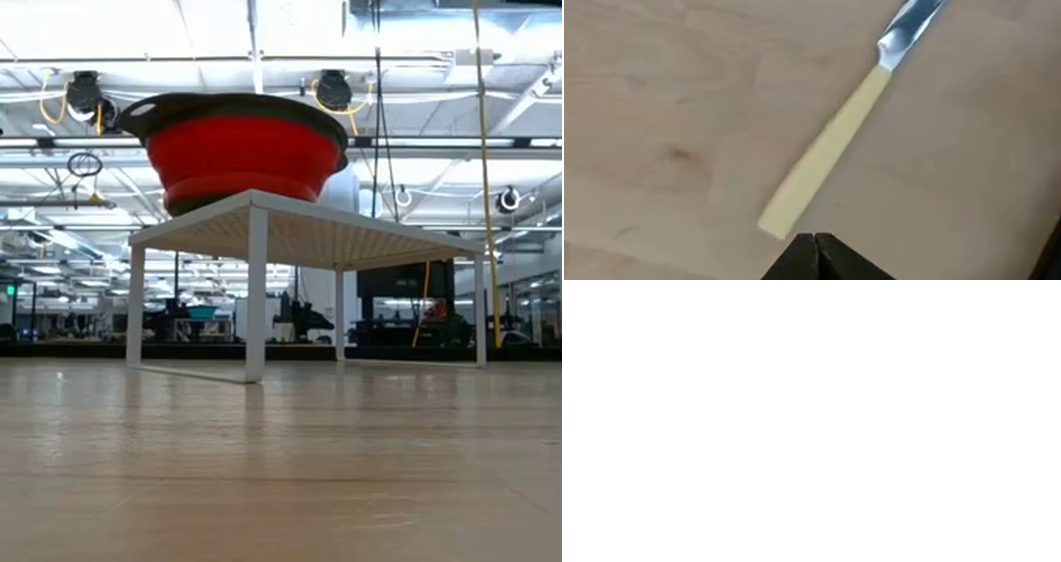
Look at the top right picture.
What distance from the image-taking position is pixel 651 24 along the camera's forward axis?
0.227 m

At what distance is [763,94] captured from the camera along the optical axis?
23.8 cm

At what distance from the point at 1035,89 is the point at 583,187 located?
0.268m

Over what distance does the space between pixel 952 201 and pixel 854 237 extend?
0.062 meters

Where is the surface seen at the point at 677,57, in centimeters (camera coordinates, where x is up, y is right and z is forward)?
(4.6, -7.5, 23.1)

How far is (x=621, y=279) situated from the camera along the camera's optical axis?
25.8 centimetres

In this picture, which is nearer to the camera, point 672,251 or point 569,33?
point 569,33

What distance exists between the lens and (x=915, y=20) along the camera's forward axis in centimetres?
23.4

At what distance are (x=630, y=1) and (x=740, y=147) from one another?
0.321 feet

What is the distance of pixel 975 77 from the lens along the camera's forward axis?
0.242m

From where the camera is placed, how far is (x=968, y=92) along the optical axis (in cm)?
24.4

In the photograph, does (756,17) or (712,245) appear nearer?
(756,17)

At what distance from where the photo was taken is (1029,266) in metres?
0.268

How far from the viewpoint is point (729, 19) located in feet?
0.751

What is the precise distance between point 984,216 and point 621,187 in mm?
220

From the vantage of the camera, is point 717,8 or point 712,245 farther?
point 712,245

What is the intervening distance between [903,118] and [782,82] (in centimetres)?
7.0

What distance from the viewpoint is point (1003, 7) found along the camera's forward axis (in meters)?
0.235

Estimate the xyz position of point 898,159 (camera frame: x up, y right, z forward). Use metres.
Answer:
(-0.011, 0.049, 0.250)

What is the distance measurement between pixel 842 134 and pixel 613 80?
13.3cm

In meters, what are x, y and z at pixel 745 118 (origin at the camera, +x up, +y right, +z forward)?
(0.012, -0.039, 0.240)
